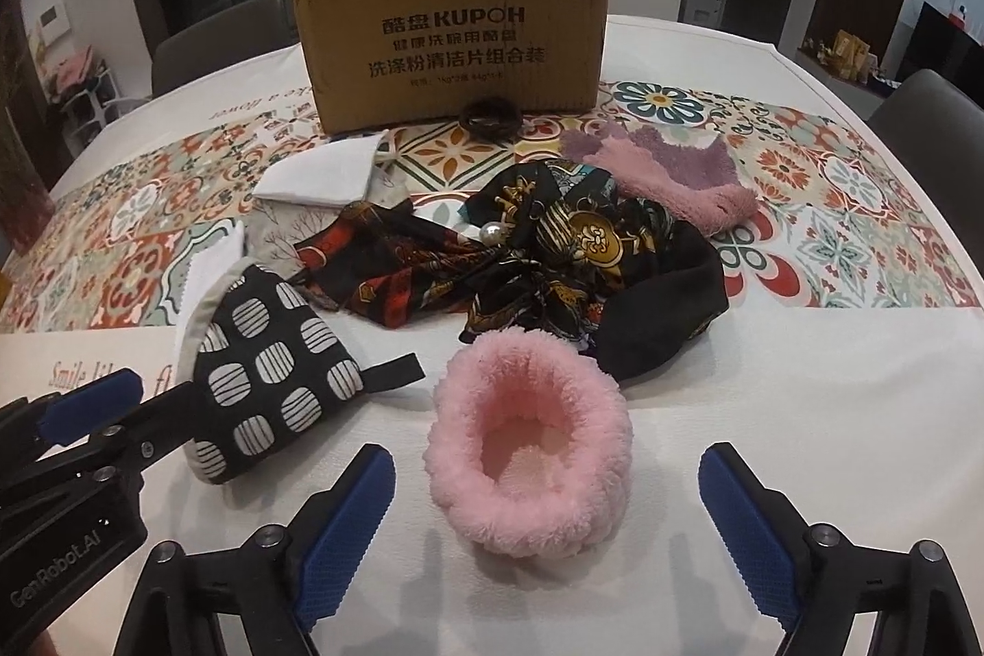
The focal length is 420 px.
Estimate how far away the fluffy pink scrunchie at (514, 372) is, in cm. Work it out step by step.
Real span ≈ 6.2 cm
Edge pixels: (431, 428), (630, 460)
Span in the image = √((630 − 431)² + (460 − 428)²) = 202 px
Distance from the camera = focal length × real span / span in the image = 420 × 6.2 / 202 = 12.9 cm
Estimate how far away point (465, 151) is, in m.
0.288
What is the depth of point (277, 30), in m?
0.509
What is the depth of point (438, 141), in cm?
29.7
